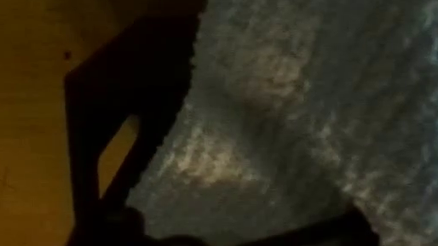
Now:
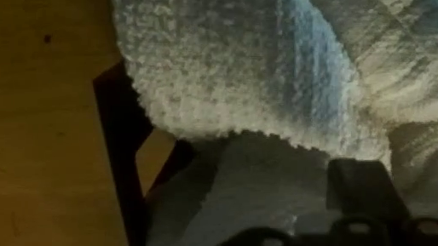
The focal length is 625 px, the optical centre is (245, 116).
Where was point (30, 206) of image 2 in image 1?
[37, 223]
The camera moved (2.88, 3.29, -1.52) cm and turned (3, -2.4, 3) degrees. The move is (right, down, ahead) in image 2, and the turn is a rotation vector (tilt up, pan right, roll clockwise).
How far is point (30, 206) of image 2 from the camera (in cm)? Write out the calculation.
In image 1: (37, 223)
Lens distortion: small
With the camera's turn undone = (37, 223) rotated by (-3, 2.4, -3) degrees = (70, 266)
Disparity in y = 266 - 206 = 60 px
Pixels from centre = 266 - 116 = 150 px
Depth = (focal length × move down - pixels from centre × move ahead) / disparity = (625 × 3.29 - 150 × (-1.52)) / 60 = (2056.25 - (-228)) / 60 = 2284.25 / 60 = 38.1 cm
